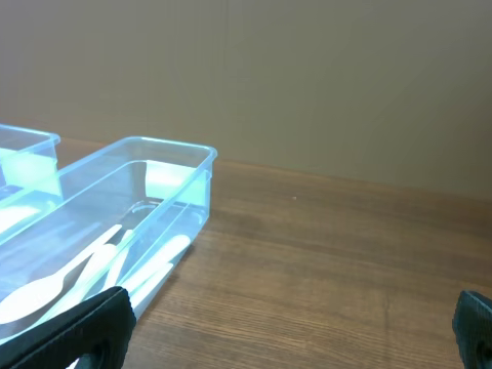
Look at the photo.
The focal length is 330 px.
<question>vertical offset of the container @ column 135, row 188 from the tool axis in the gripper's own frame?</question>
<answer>down by 13.2 cm</answer>
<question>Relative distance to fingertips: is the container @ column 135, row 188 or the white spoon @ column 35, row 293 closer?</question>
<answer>the white spoon</answer>
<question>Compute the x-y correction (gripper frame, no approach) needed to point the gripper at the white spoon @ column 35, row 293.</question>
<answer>left by 24.9 cm, then down by 15.7 cm</answer>
